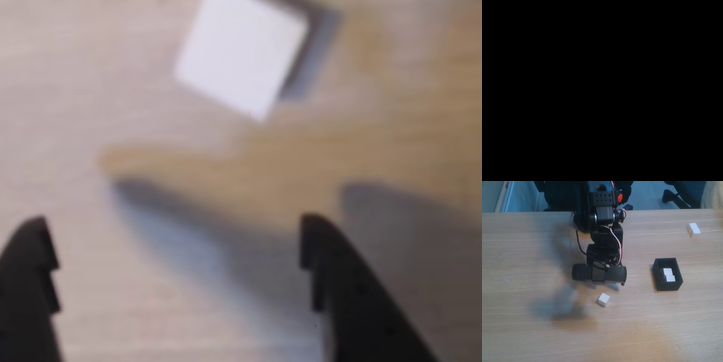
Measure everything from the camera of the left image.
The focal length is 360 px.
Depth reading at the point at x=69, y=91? ~9.4 cm.
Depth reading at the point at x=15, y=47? ~9.2 cm.
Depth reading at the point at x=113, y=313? ~11.5 cm.
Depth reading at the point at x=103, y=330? ~11.7 cm.
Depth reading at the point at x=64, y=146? ~9.8 cm.
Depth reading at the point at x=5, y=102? ~9.6 cm.
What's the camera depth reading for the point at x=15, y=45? ~9.2 cm.
